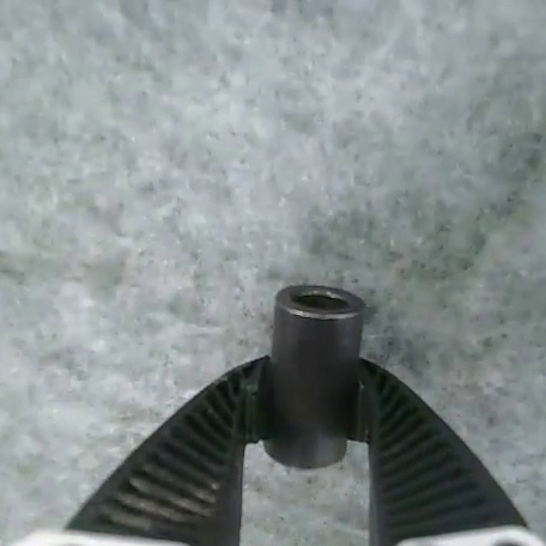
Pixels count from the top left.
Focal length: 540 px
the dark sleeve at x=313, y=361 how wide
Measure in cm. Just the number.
1.8
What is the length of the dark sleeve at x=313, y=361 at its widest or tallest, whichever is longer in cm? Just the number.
3.9
